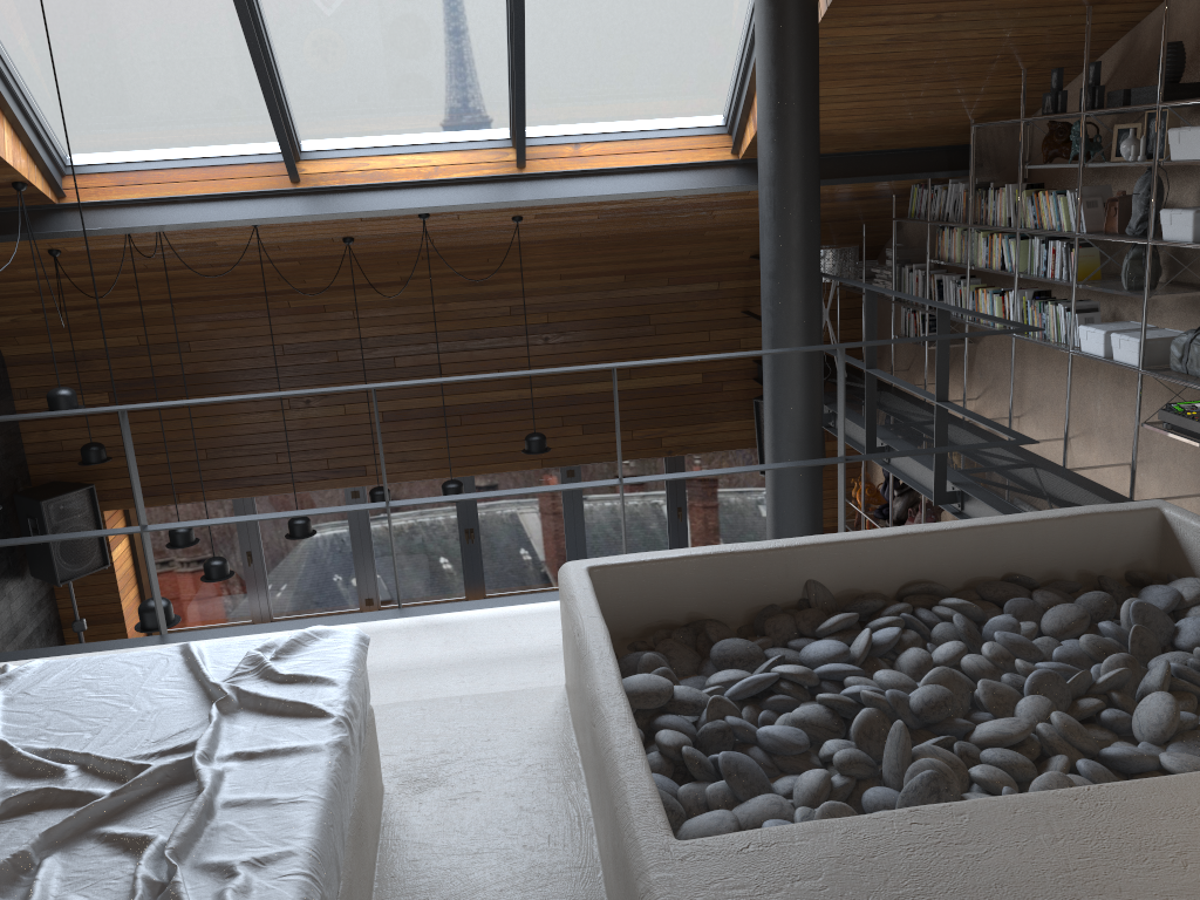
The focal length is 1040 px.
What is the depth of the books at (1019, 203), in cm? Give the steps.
Endpoints: (1018, 183), (1020, 227)
Real size: about 24.5 cm
Size in pixels = sqrt((1020 - 1018)^2 + (227 - 183)^2) = 44 px
Distance = focal length * real size / size in pixels = 1040 * 24.5 / 44 = 579.1 cm
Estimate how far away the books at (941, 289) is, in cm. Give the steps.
Endpoints: (944, 272), (944, 302)
Real size: about 20.0 cm
Size in pixels = 302 - 272 = 30 px
Distance = focal length * real size / size in pixels = 1040 * 20.0 / 30 = 693.3 cm
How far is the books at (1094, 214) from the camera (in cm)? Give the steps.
Endpoints: (1093, 195), (1093, 233)
Real size: about 18.6 cm
Size in pixels = 233 - 195 = 38 px
Distance = focal length * real size / size in pixels = 1040 * 18.6 / 38 = 509.1 cm
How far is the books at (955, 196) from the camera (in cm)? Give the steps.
Endpoints: (958, 179), (952, 219)
Real size: about 25.3 cm
Size in pixels = sqrt((958 - 952)^2 + (219 - 179)^2) = 40 px
Distance = focal length * real size / size in pixels = 1040 * 25.3 / 40 = 657.8 cm
